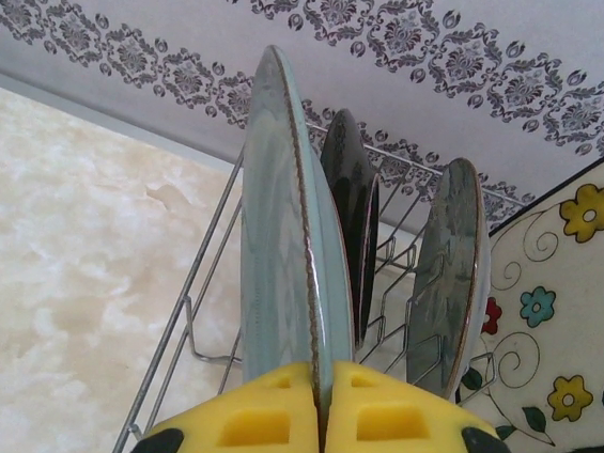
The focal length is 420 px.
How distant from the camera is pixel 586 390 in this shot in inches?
10.94

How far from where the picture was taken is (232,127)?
0.475 metres

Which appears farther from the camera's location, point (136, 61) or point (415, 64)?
point (136, 61)

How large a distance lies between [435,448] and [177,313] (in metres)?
0.225

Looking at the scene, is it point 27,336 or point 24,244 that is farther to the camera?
point 24,244

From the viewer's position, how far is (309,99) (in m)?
0.425

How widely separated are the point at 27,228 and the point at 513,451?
0.441 meters

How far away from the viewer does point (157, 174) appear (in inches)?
17.74

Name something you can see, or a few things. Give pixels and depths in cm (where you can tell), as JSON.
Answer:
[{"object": "dark-brown-rimmed plate", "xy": [349, 193]}, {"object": "light-blue plate", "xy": [280, 231]}, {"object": "grey plate", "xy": [448, 263], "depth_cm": 36.1}, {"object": "square floral plate", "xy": [573, 306], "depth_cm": 31.2}, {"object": "dish rack", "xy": [184, 332], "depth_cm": 36.1}]

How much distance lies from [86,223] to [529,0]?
0.421m

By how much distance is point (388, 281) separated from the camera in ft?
1.513

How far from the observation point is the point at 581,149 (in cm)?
39.6

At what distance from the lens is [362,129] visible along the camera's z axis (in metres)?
0.438

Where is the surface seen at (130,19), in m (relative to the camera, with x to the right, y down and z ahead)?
(-0.163, -0.197, 0.401)

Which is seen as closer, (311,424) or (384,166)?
(311,424)

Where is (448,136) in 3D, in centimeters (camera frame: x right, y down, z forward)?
(14.8, -9.1, 42.0)

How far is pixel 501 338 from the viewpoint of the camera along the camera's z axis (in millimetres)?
363

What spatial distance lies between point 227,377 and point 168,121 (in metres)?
0.297
